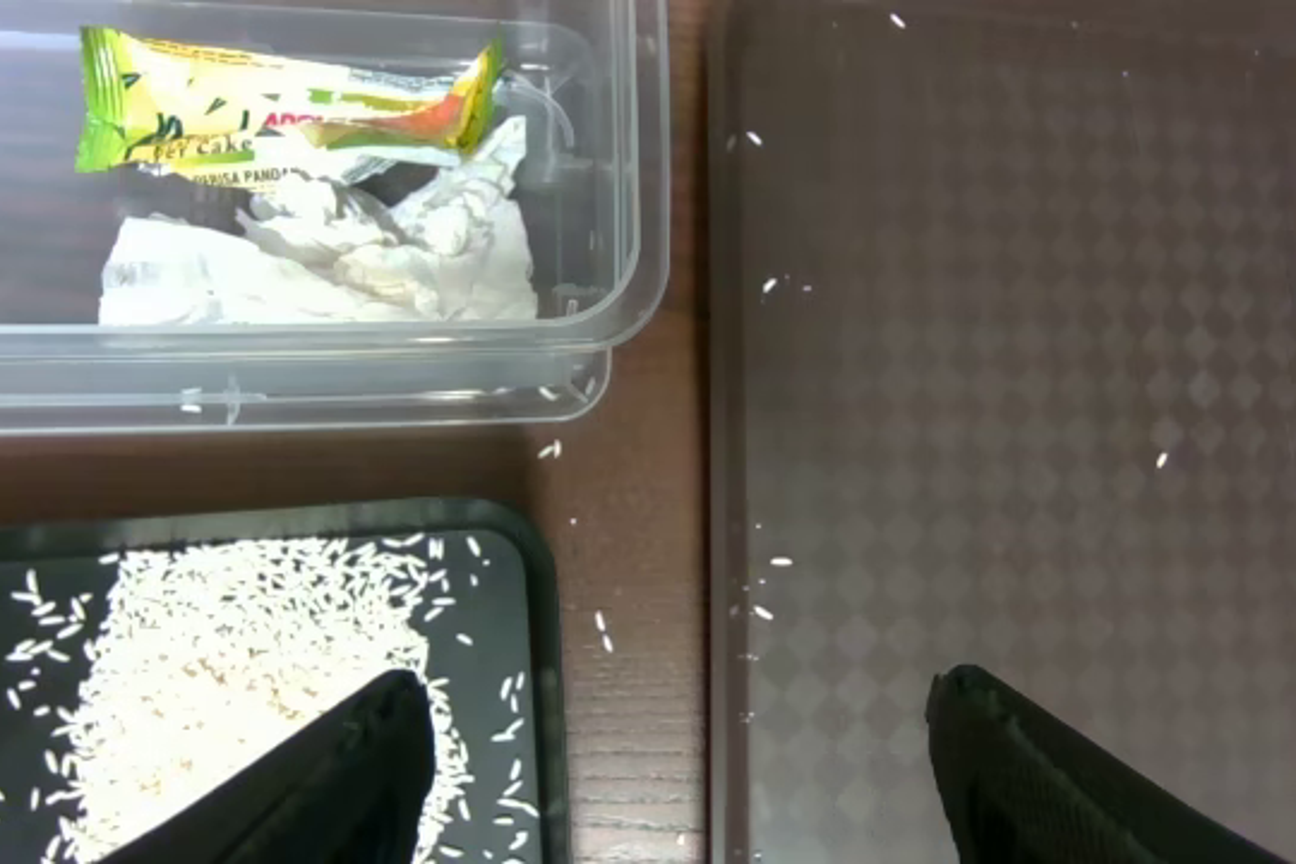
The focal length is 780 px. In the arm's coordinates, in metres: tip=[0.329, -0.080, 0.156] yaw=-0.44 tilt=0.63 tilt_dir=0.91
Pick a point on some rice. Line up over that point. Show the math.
Rice: pixel (193, 673)
Going straight down, the gripper lands at: (594, 610)
Error right in the image ≈ -0.121 m
Error up in the image ≈ -0.018 m
Image right, in the arm's axes = (cos(yaw), sin(yaw)) = (cos(-0.44), sin(-0.44)) = (0.905, -0.426)
Image up, in the arm's axes = (-sin(yaw), cos(yaw)) = (0.426, 0.905)
Move = error right × image right + error up × image up = -0.121 × (0.905, -0.426) + (-0.018) × (0.426, 0.905) = (-0.117, 0.035) m
Goal = tip + move = (0.329, -0.080) + (-0.117, 0.035) = (0.212, -0.045) m
Length of the move = √((-0.117)² + 0.035²) = 0.122 m
Lined up already (within 0.02 m)? 0.122 ≥ 0.02, so no
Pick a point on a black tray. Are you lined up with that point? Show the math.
Black tray: pixel (517, 577)
Going straight down, the gripper lands at: (594, 610)
Error right in the image ≈ -0.025 m
Error up in the image ≈ 0.011 m
Image right, in the arm's axes = (cos(yaw), sin(yaw)) = (cos(-0.44), sin(-0.44)) = (0.905, -0.426)
Image up, in the arm's axes = (-sin(yaw), cos(yaw)) = (0.426, 0.905)
Move = error right × image right + error up × image up = -0.025 × (0.905, -0.426) + 0.011 × (0.426, 0.905) = (-0.018, 0.021) m
Goal = tip + move = (0.329, -0.080) + (-0.018, 0.021) = (0.311, -0.059) m
Length of the move = √((-0.018)² + 0.021²) = 0.028 m
Lined up (within 0.02 m)? 0.028 ≥ 0.02, so no
